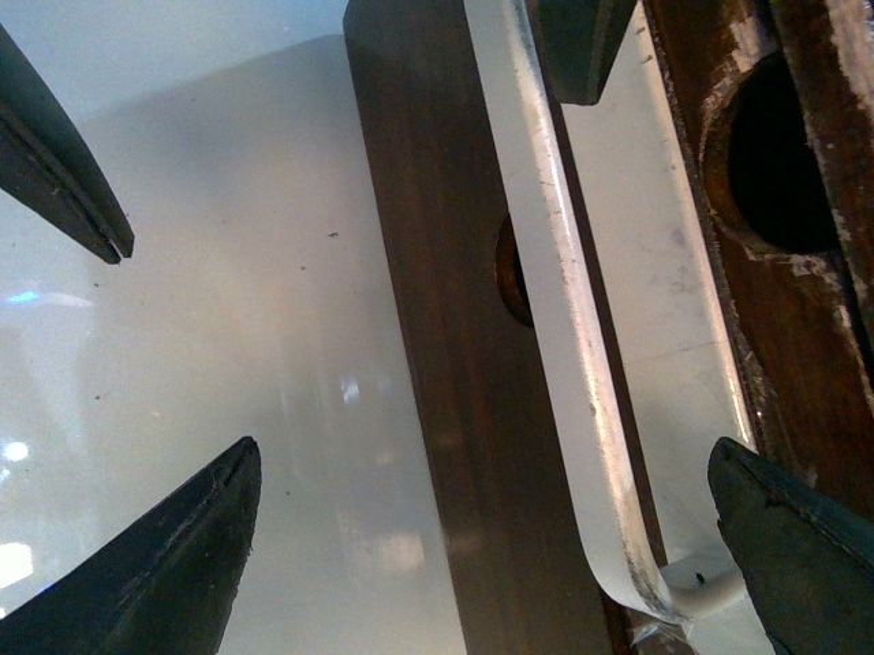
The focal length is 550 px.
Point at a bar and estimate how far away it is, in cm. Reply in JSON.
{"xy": [574, 369], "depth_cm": 11.1}
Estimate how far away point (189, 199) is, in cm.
24.3
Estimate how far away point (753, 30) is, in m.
0.107
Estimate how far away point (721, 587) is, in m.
0.112
